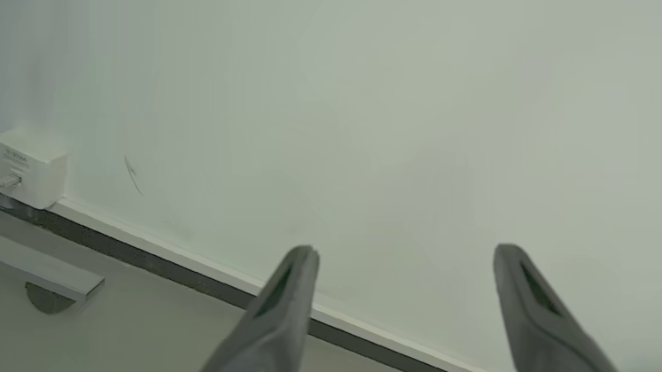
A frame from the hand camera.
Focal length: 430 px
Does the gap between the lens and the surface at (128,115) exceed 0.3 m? Yes.
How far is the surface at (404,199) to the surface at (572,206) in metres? approx 0.244 m
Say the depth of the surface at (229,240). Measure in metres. About 0.731 m.
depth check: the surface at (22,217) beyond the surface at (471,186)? Yes.
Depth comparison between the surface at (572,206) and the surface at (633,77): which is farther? The surface at (572,206), by depth.
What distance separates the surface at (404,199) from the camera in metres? Its depth is about 0.634 m.
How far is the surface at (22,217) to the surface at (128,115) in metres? Approximately 0.281 m.
